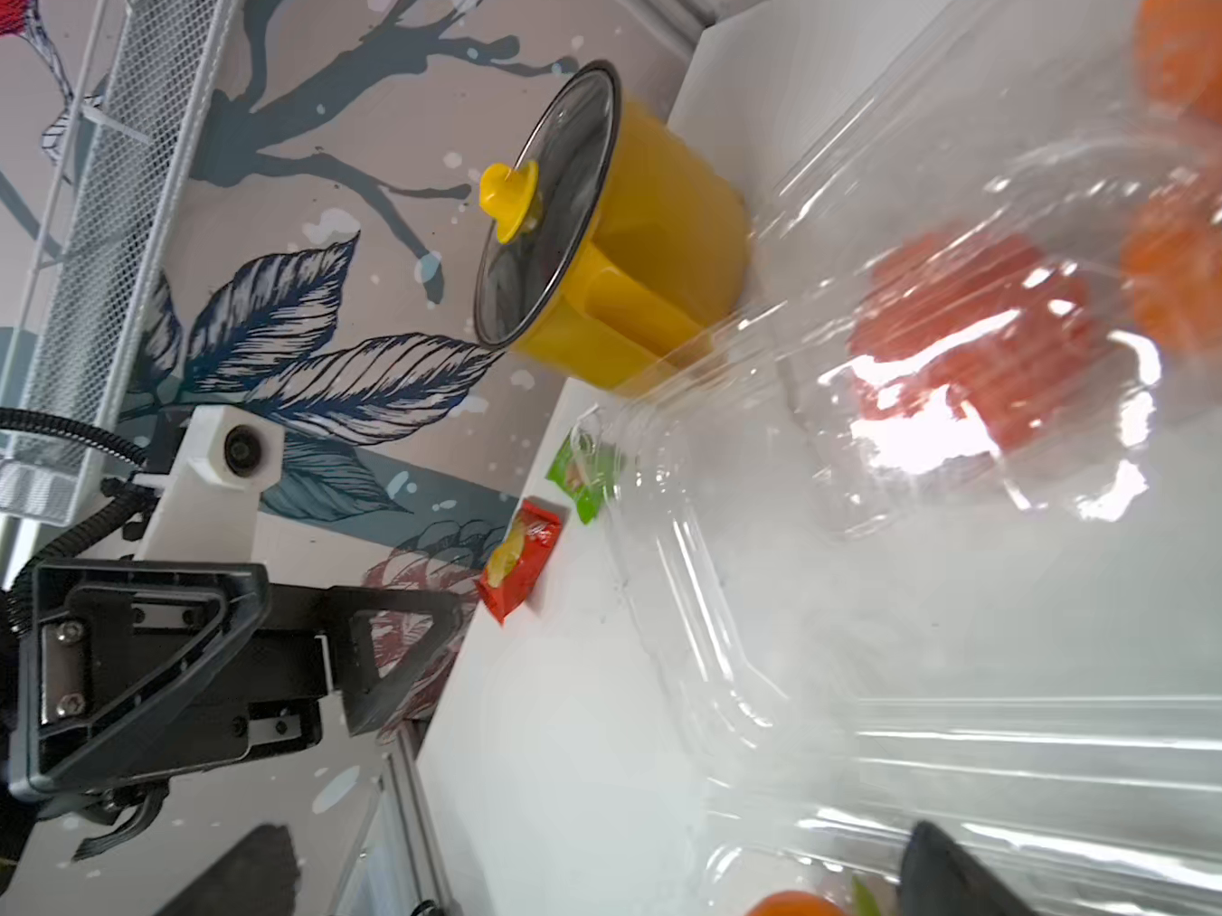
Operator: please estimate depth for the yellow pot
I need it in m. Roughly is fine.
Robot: The camera's distance to the yellow pot comes out to 0.33 m.
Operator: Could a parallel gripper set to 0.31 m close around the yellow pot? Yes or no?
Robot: Yes
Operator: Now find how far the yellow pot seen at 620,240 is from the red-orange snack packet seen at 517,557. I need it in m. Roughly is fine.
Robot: In the real scene, the red-orange snack packet seen at 517,557 and the yellow pot seen at 620,240 are separated by 0.26 m, point to point.
